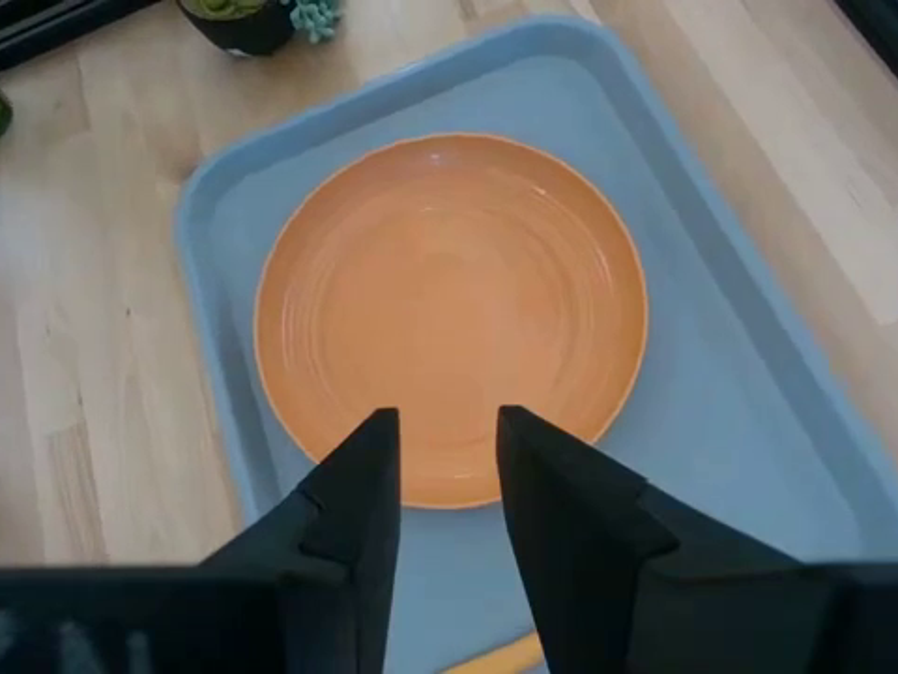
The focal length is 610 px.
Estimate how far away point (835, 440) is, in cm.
33.9
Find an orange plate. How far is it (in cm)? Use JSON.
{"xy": [455, 300], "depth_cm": 41.0}
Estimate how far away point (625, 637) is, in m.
0.063
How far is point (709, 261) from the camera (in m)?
0.389
